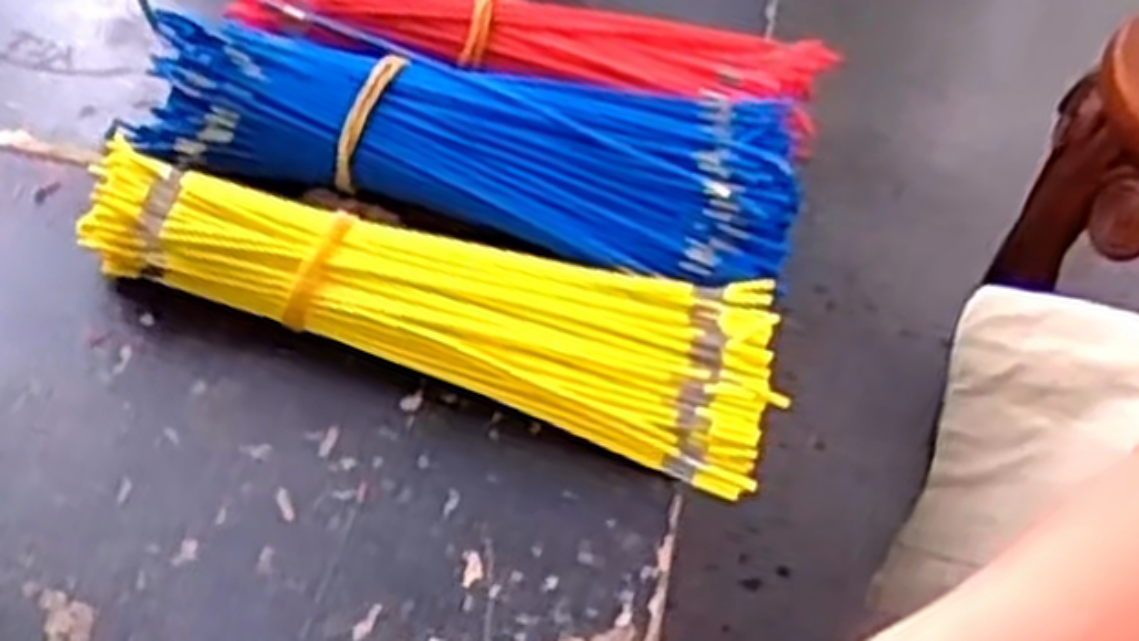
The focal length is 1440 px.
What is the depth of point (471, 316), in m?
0.476
